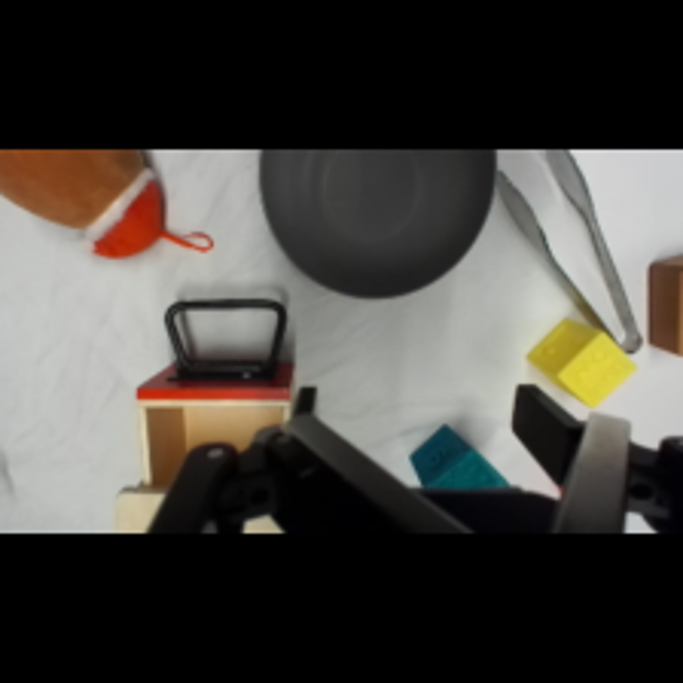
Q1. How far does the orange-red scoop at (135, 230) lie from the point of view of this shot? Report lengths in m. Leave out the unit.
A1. 0.293

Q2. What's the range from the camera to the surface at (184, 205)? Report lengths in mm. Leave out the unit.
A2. 325

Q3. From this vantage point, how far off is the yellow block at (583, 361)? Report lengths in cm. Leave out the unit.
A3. 34.6

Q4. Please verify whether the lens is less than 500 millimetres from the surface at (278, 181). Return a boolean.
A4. True

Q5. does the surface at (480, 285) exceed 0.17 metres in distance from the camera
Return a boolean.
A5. True

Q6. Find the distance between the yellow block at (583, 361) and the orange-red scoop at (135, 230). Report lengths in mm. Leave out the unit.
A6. 409

